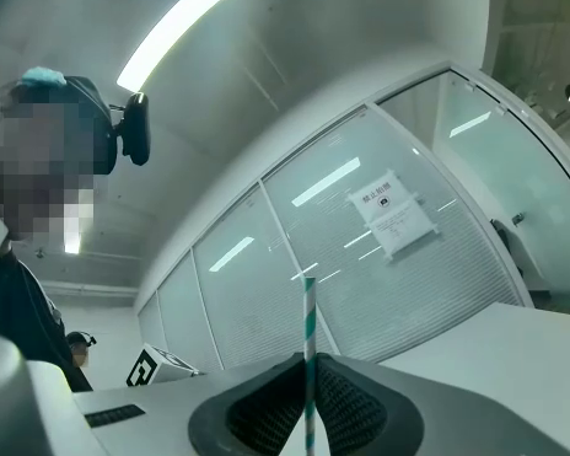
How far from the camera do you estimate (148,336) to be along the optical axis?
91.68 inches

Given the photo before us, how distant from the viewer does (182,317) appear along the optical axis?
72.42 inches

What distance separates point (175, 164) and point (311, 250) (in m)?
2.273

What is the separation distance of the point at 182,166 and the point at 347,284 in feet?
8.411

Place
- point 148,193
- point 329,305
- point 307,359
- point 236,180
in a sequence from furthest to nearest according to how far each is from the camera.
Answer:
point 148,193 > point 236,180 > point 329,305 > point 307,359

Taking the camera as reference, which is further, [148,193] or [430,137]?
[148,193]

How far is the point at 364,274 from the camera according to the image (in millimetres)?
988

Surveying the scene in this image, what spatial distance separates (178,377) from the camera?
0.170 metres

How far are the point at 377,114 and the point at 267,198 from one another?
1107 mm

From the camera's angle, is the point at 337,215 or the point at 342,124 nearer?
the point at 337,215

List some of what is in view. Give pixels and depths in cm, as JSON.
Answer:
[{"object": "straw", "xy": [310, 377], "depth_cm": 8.2}]

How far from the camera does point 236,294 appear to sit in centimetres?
146.8

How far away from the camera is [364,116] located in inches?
51.96

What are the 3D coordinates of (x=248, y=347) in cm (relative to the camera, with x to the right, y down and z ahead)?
(-30.8, 91.4, 125.9)

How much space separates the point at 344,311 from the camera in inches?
38.61

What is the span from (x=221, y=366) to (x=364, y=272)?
1478mm

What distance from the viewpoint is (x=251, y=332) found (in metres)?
1.284

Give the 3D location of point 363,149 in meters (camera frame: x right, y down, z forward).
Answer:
(0.539, -0.579, 1.234)
